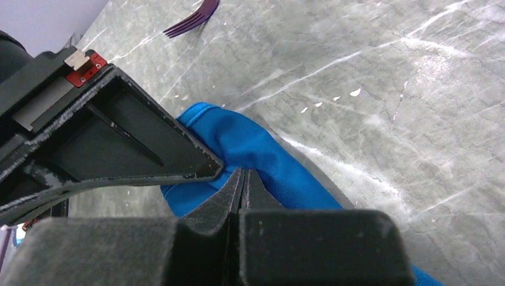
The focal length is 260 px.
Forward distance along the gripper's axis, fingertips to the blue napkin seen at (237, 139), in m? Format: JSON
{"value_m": 0.019}

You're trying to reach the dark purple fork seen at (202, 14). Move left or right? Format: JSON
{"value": "left"}

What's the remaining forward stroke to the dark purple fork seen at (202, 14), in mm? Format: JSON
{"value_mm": 163}

